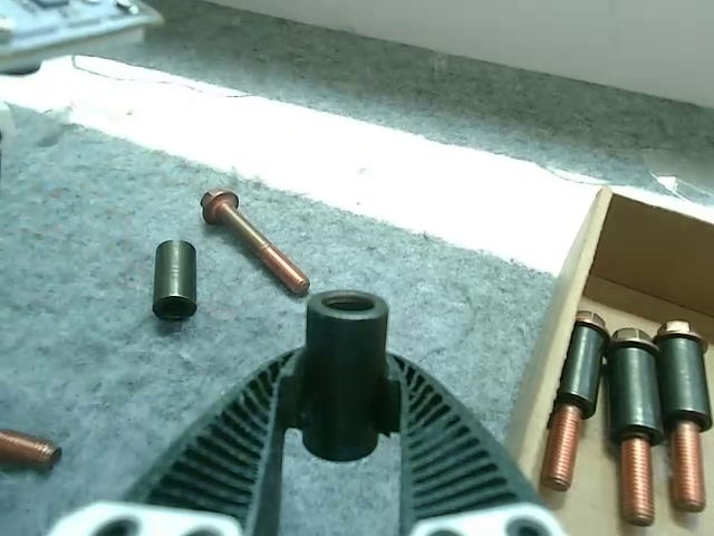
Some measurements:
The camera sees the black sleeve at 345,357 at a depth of 4.5 inches.
